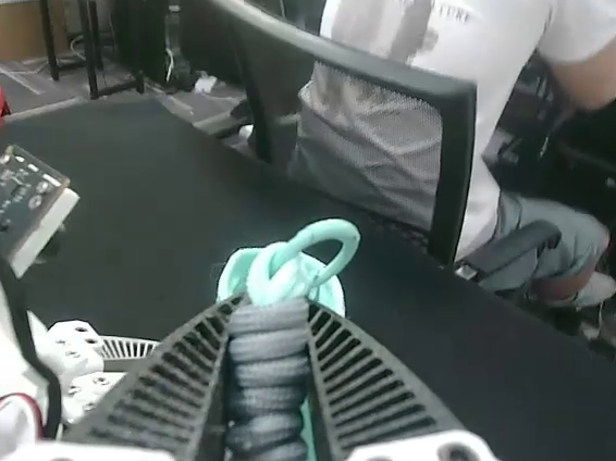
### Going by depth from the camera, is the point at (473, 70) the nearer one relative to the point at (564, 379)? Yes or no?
no

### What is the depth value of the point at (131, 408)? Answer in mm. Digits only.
87

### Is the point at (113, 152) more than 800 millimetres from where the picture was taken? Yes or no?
no

